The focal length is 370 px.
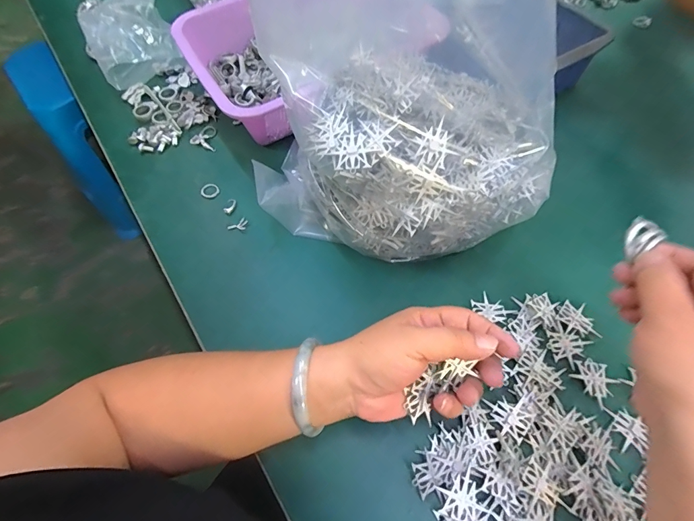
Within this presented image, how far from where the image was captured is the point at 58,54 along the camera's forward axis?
0.532 meters

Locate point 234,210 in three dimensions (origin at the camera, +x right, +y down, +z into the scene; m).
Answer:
(-0.129, -0.057, 0.416)

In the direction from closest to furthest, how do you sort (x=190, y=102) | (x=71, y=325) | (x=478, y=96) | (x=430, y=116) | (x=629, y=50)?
(x=430, y=116), (x=478, y=96), (x=190, y=102), (x=629, y=50), (x=71, y=325)

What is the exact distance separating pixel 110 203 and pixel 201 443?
44.87 inches

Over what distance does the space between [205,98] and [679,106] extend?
622 millimetres

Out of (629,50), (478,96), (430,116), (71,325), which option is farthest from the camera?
(71,325)

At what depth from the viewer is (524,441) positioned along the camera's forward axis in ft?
1.033

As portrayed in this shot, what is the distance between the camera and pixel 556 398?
0.329 metres

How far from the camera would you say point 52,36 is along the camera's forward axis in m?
0.551

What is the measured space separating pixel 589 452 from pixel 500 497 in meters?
0.081

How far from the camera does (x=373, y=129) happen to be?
292mm

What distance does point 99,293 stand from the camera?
1.097 metres

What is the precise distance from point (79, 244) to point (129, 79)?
0.931 m

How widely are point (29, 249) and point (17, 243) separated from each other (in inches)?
2.45

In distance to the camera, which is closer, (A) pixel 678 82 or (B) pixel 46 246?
(A) pixel 678 82

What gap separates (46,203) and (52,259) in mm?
304

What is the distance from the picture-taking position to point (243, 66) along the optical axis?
49.7cm

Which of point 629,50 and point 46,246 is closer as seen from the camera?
point 629,50

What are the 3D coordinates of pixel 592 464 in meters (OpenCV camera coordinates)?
(0.188, 0.156, 0.305)

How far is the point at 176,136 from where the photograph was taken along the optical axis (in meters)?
0.460

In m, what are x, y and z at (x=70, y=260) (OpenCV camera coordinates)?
(-0.888, -0.002, 1.150)

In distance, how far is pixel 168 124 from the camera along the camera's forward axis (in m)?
0.465

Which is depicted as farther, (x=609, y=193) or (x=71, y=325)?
(x=71, y=325)
